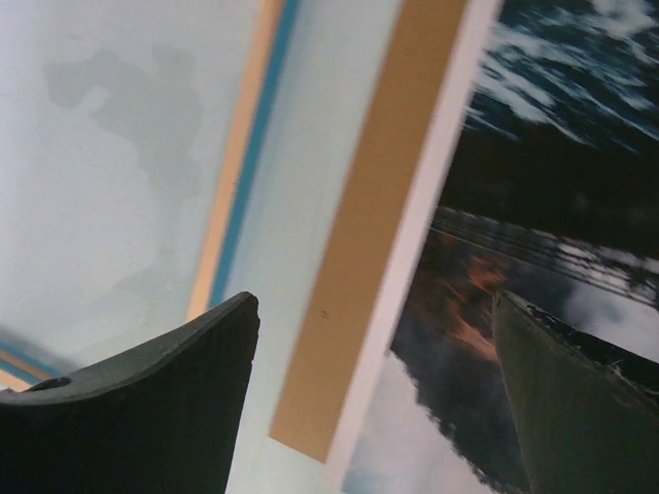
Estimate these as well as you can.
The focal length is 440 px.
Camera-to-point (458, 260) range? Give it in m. around 0.27 metres
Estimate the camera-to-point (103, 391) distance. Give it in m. around 0.07 metres
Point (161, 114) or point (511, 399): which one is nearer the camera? point (511, 399)
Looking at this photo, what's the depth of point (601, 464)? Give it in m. around 0.07 metres
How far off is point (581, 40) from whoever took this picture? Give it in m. around 0.23 metres
